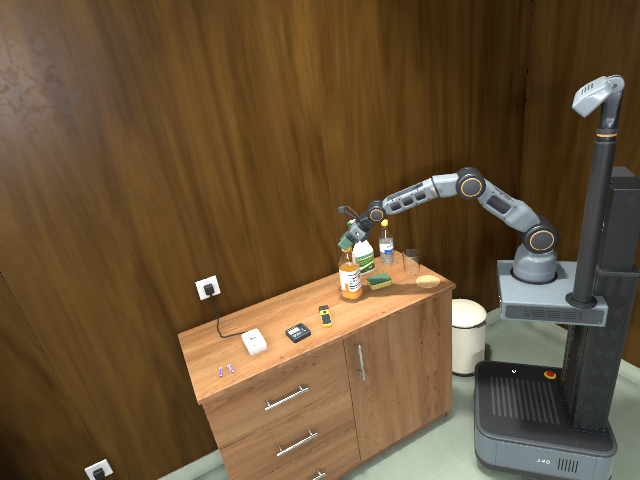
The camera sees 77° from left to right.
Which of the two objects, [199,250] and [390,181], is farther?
[390,181]

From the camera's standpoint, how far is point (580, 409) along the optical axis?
61.79 inches

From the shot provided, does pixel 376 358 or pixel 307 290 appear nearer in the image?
pixel 376 358

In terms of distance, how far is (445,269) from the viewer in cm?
227.6

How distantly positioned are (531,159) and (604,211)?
3.764 ft

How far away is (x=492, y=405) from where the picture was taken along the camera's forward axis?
1.77 meters

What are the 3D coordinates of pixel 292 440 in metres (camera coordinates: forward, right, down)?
(1.567, -0.107, 0.783)

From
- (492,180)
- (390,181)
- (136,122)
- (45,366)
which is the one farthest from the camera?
(492,180)

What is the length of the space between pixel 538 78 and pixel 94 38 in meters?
1.98

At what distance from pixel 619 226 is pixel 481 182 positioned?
0.43 meters

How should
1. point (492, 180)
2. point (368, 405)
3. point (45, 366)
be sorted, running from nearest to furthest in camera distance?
point (45, 366), point (368, 405), point (492, 180)

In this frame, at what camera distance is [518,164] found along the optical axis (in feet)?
7.45

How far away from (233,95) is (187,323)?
92.8 cm

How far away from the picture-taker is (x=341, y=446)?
1711 mm

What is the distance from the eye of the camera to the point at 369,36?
162.4 cm

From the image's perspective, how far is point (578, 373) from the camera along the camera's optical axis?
60.56 inches

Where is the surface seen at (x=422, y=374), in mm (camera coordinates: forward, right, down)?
(1804, 461, 605)

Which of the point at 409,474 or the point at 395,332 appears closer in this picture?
the point at 395,332

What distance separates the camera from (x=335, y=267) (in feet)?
6.30

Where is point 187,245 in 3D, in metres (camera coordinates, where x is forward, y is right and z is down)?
(1.562, -0.516, 0.021)

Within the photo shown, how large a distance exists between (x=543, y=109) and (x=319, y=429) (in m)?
1.89

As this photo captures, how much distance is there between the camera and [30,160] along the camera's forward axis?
1.25 metres

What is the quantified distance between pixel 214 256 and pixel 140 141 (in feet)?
1.68
